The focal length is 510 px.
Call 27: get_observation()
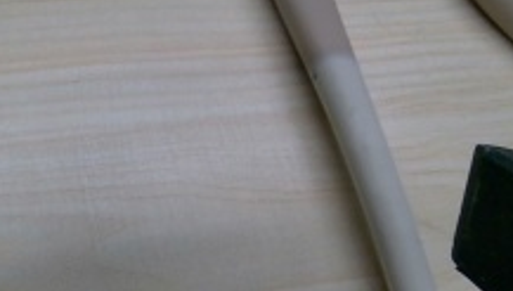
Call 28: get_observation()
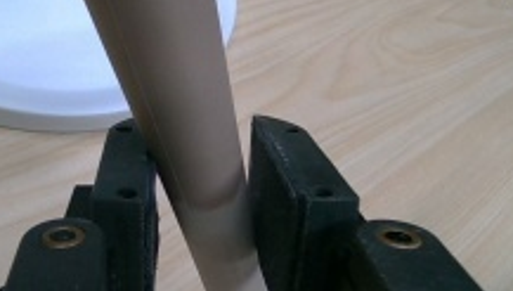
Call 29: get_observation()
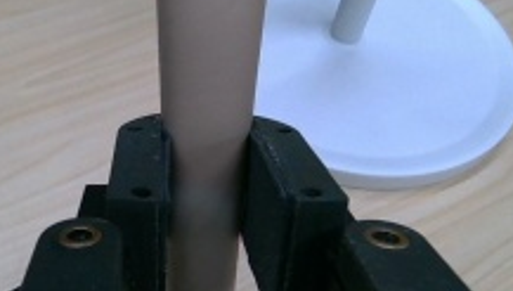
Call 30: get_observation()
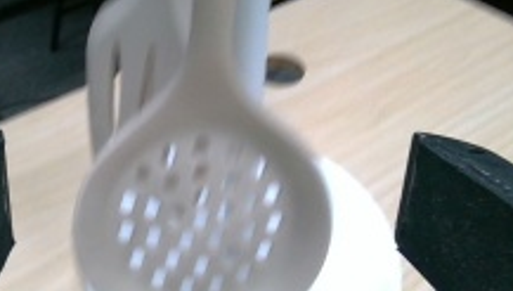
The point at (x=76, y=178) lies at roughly 0.39 m from the camera.
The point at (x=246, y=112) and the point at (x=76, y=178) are 0.25 m apart.
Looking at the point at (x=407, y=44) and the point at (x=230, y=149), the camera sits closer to the point at (x=230, y=149).
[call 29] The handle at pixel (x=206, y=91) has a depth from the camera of 0.09 m.
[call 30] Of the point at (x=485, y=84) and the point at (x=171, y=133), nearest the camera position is the point at (x=171, y=133).
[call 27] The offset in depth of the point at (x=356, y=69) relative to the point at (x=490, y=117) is -0.03 m.
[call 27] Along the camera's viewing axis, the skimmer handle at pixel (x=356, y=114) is 0.17 m out.
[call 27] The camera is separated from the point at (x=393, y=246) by 0.16 m.
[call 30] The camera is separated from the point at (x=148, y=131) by 0.19 m.
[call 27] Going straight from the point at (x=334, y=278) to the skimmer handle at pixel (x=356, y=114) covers 0.05 m.
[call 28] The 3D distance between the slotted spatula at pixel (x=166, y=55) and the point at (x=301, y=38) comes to 0.24 m.
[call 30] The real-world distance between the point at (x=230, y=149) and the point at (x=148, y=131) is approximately 0.03 m.
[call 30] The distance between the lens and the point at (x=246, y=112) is 0.19 m.
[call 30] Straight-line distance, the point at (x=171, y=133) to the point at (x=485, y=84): 0.41 m.
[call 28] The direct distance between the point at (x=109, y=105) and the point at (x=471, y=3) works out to 0.35 m.
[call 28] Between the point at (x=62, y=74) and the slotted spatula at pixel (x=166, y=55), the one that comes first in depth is the slotted spatula at pixel (x=166, y=55).
